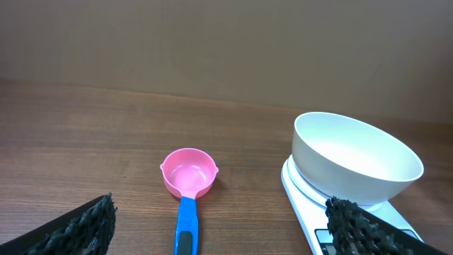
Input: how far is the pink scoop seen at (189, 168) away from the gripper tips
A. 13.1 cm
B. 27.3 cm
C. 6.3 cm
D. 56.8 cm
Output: B
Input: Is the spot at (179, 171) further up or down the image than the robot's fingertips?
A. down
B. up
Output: B
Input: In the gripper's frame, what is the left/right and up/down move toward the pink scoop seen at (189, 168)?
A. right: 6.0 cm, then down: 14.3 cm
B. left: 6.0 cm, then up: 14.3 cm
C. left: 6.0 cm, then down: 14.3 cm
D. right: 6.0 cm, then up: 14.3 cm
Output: C
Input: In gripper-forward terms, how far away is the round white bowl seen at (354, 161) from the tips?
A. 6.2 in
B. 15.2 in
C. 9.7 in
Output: C
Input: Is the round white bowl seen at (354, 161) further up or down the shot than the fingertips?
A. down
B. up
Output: B
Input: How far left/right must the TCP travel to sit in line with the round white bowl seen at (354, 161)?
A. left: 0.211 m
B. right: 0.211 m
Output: B
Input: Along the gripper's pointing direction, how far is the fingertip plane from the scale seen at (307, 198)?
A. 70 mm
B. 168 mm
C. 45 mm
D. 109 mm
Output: B
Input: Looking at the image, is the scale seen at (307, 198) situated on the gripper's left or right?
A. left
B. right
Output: B
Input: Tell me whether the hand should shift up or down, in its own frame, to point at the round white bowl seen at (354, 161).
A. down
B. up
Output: A
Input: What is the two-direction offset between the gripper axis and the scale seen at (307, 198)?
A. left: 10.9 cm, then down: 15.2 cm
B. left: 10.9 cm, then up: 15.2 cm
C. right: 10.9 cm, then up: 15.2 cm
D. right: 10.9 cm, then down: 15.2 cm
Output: D
